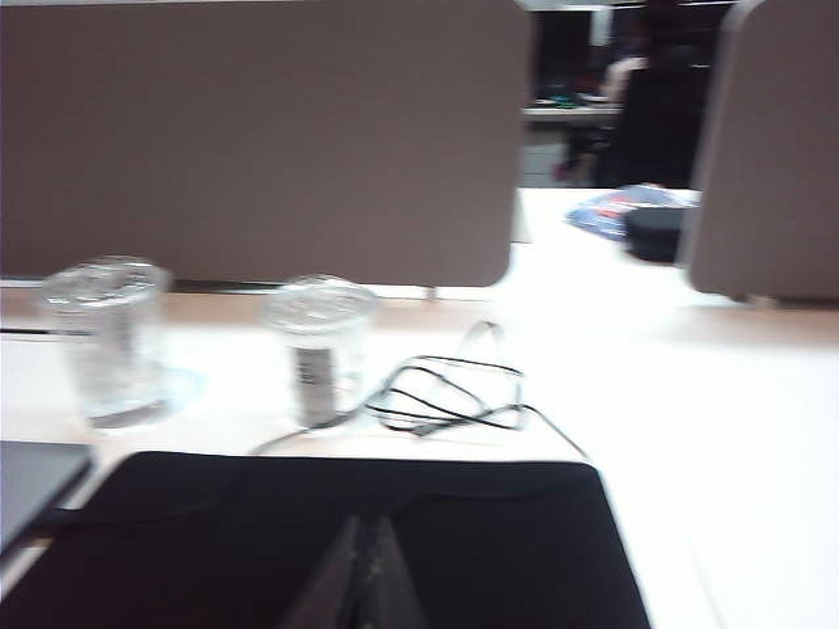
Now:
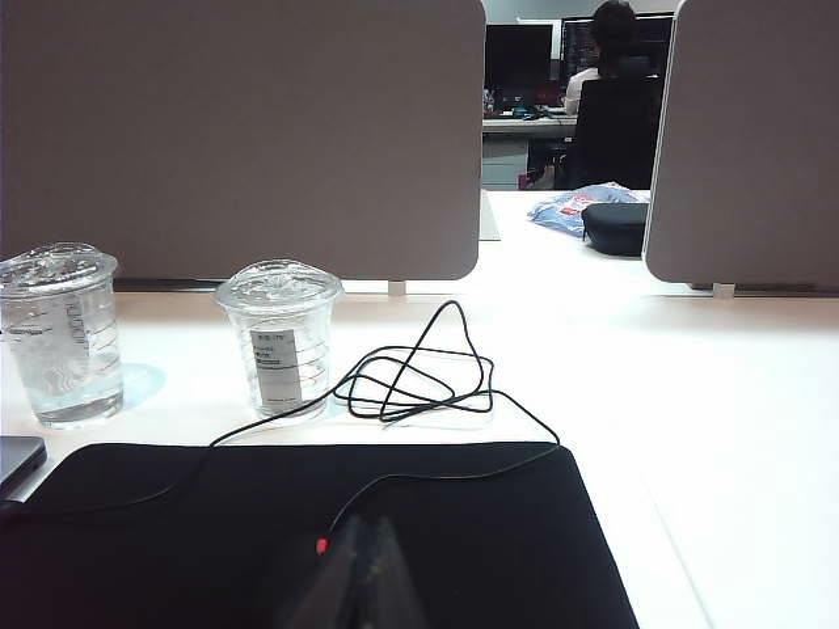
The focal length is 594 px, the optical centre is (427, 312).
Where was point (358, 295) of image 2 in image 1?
[390, 300]
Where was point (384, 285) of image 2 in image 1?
[416, 290]
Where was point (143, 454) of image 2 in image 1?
[186, 462]
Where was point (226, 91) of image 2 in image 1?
[267, 100]
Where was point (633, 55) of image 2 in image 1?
[679, 44]
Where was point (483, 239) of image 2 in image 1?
[516, 241]
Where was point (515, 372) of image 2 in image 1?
[547, 387]
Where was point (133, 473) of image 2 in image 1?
[176, 482]
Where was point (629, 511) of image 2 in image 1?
[659, 540]
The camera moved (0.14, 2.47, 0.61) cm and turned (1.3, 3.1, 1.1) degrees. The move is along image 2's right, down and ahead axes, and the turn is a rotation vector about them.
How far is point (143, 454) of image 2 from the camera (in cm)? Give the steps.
In image 1: (186, 462)
Lens distortion: small
Corrected for the turn = (186, 462) rotated by (-1.3, -3.1, -1.1) degrees = (149, 485)
Shift in y = 485 − 454 = 31 px
Pixels from centre = 485 − 312 = 173 px
Depth = (focal length × move down − pixels from centre × move ahead) / shift = (594 × 2.47 − 173 × 0.61) / 31 = (1467.18 − 105.53) / 31 = 1361.65 / 31 = 43.9 cm
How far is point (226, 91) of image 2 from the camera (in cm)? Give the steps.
In image 1: (267, 100)
Lens distortion: small
Corrected for the turn = (267, 100) rotated by (-1.3, -3.1, -1.1) degrees = (229, 115)
Shift in y = 115 − 91 = 24 px
Pixels from centre = 115 − 312 = -197 px
Depth = (focal length × move down − pixels from centre × move ahead) / shift = (594 × 2.47 − (-197) × 0.61) / 24 = (1467.18 − (-120.17)) / 24 = 1587.35 / 24 = 66.1 cm
